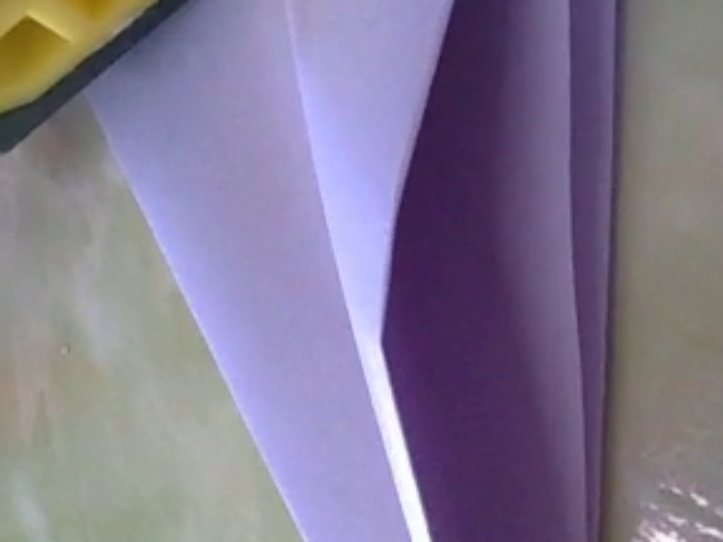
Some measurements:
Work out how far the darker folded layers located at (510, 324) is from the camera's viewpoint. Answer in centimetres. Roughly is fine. 8 centimetres from the camera.
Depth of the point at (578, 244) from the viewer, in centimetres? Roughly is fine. Somewhere near 8 centimetres.
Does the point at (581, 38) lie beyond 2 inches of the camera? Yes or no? Yes
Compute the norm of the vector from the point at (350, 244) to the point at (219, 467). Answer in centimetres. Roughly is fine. Roughly 4 centimetres.
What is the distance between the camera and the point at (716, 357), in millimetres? Close to 71 millimetres.
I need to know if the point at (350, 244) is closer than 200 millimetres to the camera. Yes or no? Yes
